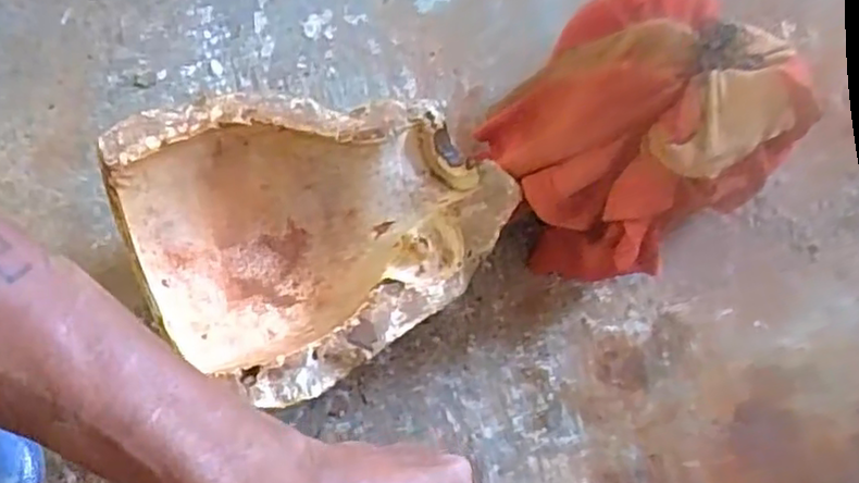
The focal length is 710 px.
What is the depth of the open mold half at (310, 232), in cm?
46.6
